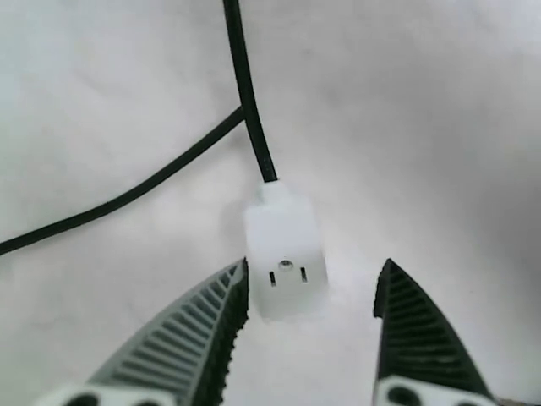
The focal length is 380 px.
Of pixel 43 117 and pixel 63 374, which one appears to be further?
pixel 63 374

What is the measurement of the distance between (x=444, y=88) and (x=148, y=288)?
0.141 metres

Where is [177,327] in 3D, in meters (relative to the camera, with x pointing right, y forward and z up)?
(-0.021, 0.098, -0.033)

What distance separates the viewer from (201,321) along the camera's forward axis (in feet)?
0.329

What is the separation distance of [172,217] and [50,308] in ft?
0.250

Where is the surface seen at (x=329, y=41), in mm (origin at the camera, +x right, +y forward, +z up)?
(22, 127, 51)

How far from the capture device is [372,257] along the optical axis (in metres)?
0.161

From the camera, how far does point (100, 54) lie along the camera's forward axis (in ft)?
0.431

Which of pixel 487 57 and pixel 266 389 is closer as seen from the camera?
pixel 487 57

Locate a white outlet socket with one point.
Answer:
(286, 270)

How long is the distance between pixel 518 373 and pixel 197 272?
0.162m

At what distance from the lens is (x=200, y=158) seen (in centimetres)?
14.5

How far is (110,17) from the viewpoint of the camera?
12.7cm

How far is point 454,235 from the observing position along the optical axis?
156 millimetres

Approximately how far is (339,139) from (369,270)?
6.0 cm

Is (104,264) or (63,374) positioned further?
(63,374)

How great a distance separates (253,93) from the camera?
0.133 metres

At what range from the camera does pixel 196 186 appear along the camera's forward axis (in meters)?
0.150
